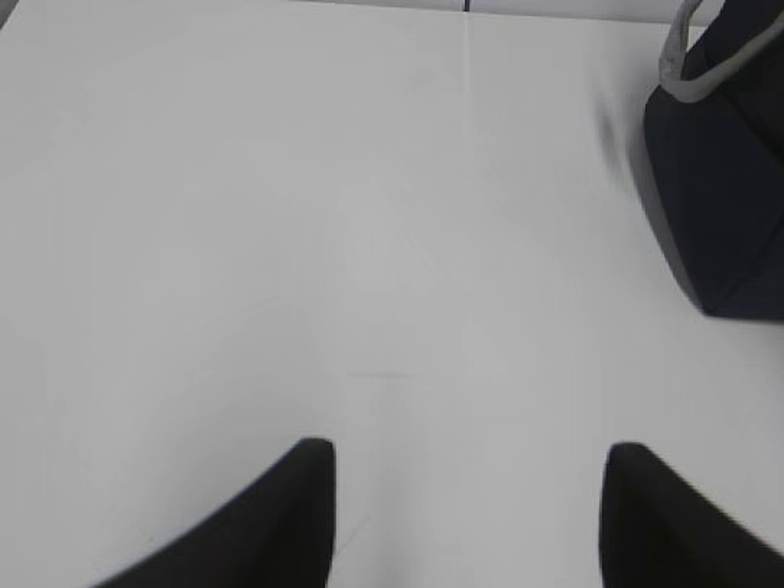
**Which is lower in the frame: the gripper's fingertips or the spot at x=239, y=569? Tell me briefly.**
The spot at x=239, y=569 is lower in the frame.

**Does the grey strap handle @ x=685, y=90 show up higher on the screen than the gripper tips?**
Yes.

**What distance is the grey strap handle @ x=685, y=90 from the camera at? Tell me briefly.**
Roughly 49.0 cm from the viewpoint.

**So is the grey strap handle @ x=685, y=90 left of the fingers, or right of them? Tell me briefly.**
Right, I think.

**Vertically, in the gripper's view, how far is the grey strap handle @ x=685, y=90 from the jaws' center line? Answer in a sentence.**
It's 4.6 cm up.

